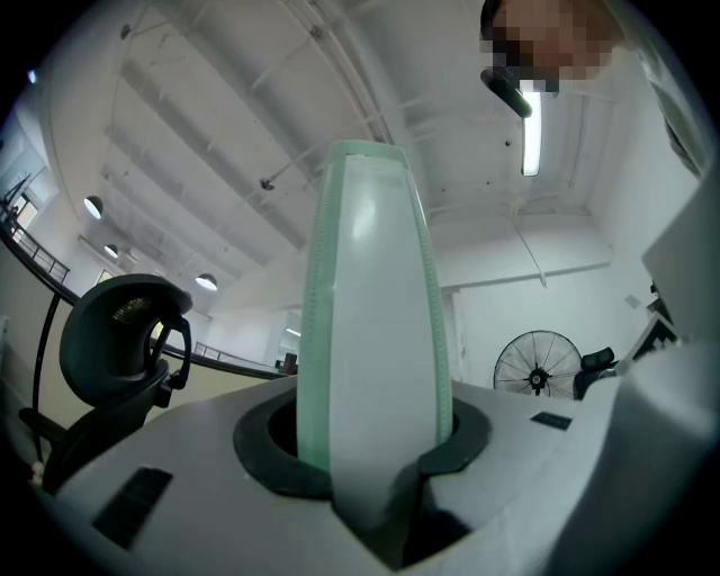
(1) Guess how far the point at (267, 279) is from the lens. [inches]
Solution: 154.9 inches
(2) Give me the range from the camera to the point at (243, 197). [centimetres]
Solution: 258.1 centimetres
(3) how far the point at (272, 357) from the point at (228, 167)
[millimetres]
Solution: 3762 millimetres
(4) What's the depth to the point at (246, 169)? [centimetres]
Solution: 222.0 centimetres
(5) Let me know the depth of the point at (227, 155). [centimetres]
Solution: 195.7 centimetres
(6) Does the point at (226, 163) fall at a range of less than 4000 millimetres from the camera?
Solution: Yes
